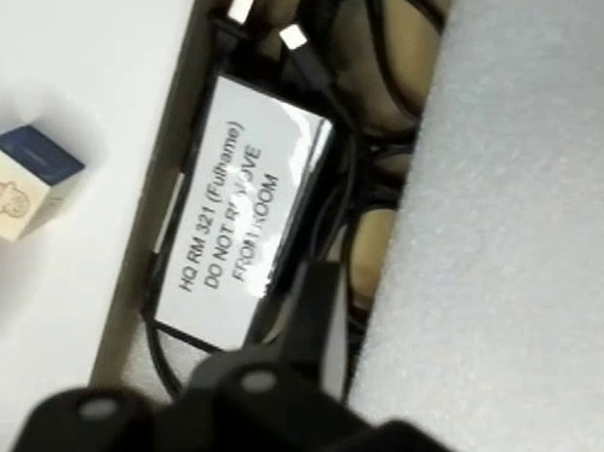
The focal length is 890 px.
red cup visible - 0
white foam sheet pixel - x=599, y=181
